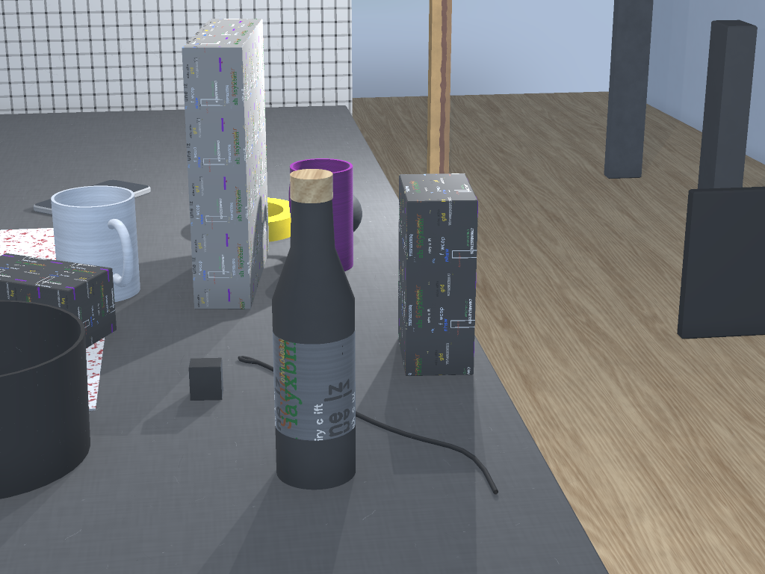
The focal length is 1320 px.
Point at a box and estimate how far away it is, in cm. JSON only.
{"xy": [437, 273], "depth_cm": 114.1}
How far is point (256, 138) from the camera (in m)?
1.38
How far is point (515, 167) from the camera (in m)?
4.67
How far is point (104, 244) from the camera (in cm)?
132.3
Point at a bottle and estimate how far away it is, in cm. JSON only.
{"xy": [314, 346], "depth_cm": 93.3}
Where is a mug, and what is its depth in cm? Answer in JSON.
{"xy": [98, 232], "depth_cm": 131.7}
